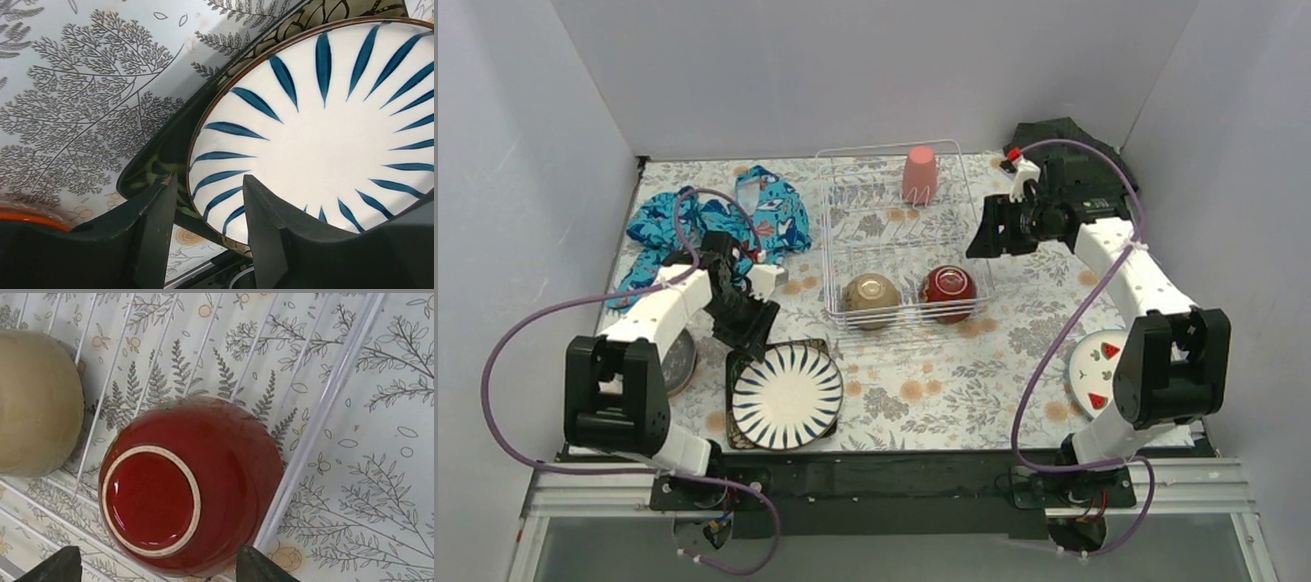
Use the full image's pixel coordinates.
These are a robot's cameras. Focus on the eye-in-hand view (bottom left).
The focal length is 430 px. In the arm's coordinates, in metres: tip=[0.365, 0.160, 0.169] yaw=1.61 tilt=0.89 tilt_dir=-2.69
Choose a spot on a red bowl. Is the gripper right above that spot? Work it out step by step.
Red bowl: pixel (178, 490)
Where the gripper would land: (232, 524)
Error right in the image ≈ -0.024 m
Error up in the image ≈ 0.018 m
Image right, in the arm's axes = (cos(yaw), sin(yaw)) = (cos(1.61), sin(1.61)) = (-0.039, 0.999)
Image up, in the arm's axes = (-sin(yaw), cos(yaw)) = (-0.999, -0.039)
Move = error right × image right + error up × image up = -0.024 × (-0.039, 0.999) + 0.018 × (-0.999, -0.039) = (-0.017, -0.025) m
Target = tip + move = (0.365, 0.160) + (-0.017, -0.025) = (0.348, 0.135) m
Length of the move = √((-0.017)² + (-0.025)²) = 0.030 m
Lined up (within 0.02 m)? 0.030 ≥ 0.02, so no
